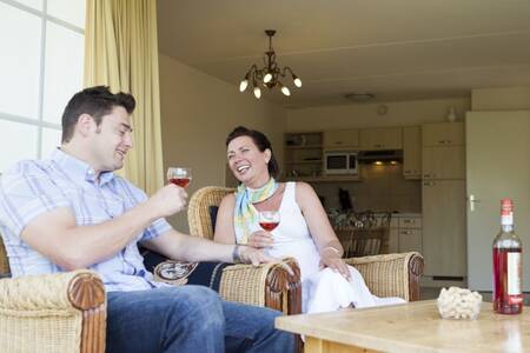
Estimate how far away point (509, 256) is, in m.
1.654
